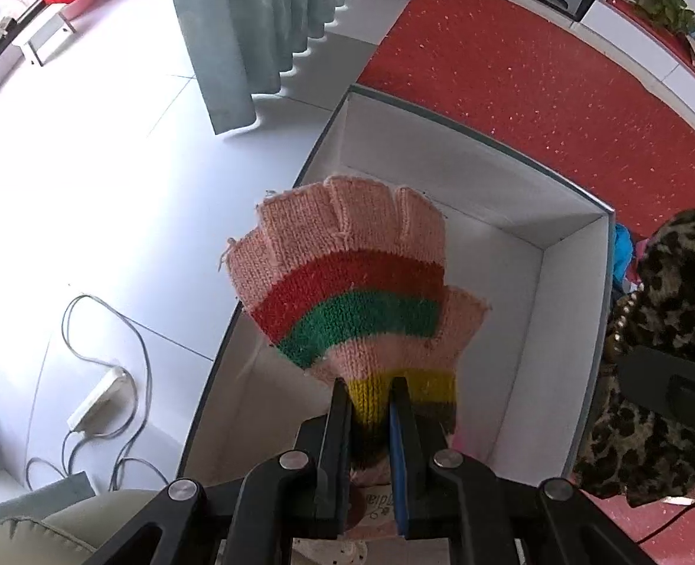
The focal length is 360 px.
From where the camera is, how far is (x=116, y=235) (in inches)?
32.14

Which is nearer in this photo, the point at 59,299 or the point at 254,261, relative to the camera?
the point at 254,261

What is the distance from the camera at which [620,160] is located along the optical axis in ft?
1.100

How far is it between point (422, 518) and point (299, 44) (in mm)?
1176

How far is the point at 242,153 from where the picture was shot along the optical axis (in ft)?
2.924

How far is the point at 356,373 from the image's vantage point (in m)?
0.106

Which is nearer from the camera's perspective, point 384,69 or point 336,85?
point 384,69

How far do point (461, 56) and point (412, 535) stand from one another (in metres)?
0.439

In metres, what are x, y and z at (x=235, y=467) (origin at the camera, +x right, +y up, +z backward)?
(-0.082, -0.132, -0.228)

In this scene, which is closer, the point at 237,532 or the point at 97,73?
the point at 237,532

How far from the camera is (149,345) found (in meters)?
0.758

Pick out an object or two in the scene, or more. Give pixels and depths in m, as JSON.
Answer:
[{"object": "red tabletop", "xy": [554, 91], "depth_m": 0.350}]

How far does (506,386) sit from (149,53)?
1.465 meters

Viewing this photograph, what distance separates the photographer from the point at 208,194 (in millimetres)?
857

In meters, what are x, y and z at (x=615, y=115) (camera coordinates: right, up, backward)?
(0.360, 0.235, -0.356)

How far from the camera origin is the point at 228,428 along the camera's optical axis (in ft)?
0.756

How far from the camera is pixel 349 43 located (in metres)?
1.032

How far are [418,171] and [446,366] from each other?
178 mm
